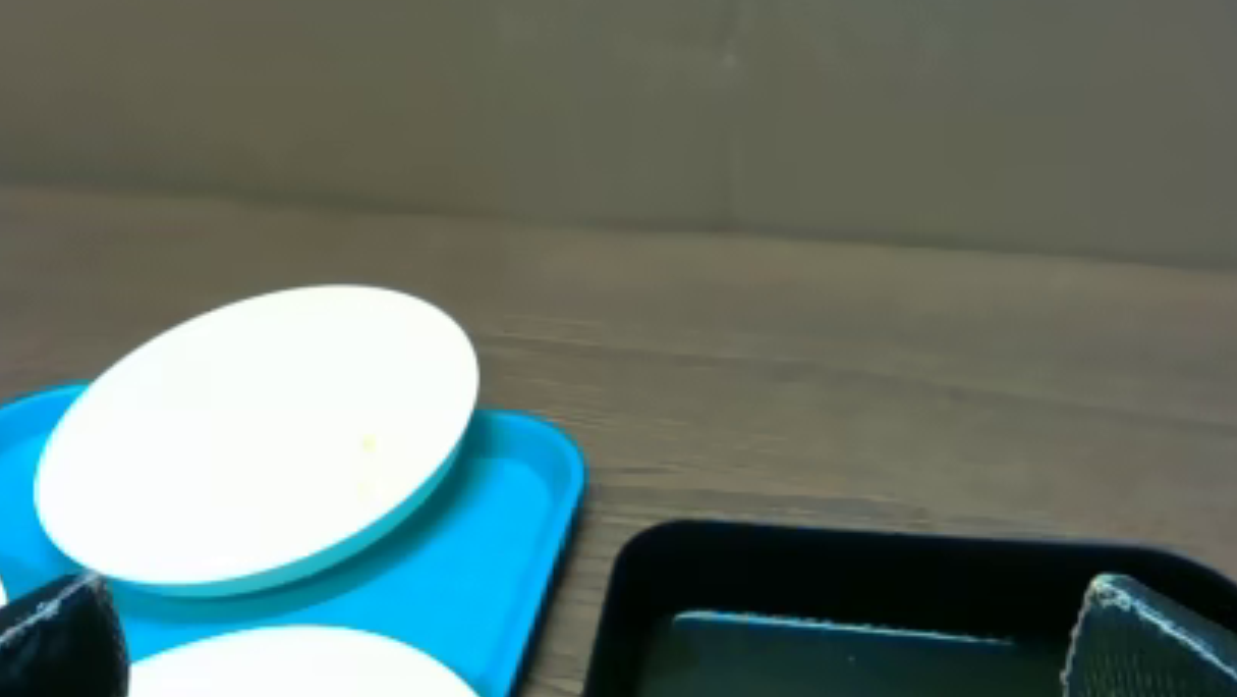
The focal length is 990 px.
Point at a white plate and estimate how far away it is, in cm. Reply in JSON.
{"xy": [251, 447], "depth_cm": 44.0}
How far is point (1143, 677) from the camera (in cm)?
8.4
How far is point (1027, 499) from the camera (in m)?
0.39
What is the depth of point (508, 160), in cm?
68.4
